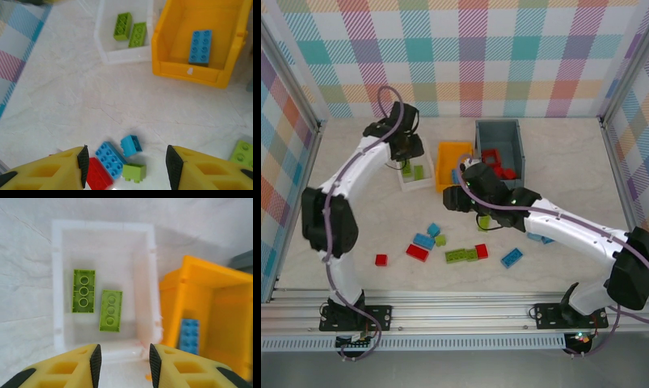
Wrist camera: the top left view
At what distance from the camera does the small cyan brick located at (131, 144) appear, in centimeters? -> 26.3
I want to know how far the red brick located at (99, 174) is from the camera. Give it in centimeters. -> 28.2
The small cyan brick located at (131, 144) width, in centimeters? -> 3.1
